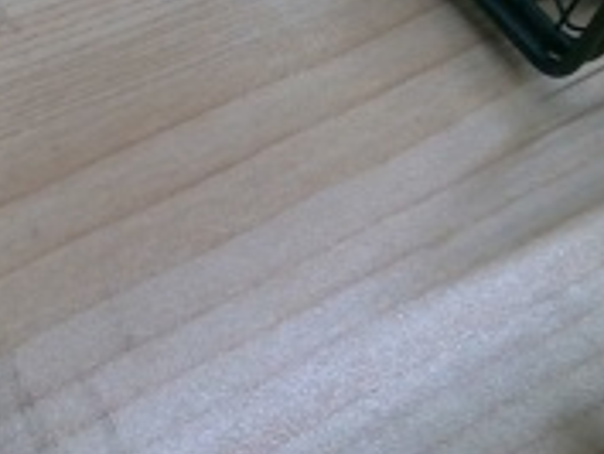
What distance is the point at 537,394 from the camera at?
Roughly 0.107 m

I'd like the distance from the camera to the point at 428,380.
Roughly 0.106 m

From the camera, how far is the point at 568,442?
Roughly 0.104 m

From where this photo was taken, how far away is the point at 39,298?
Roughly 0.105 m

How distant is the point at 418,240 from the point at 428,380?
Roughly 0.022 m

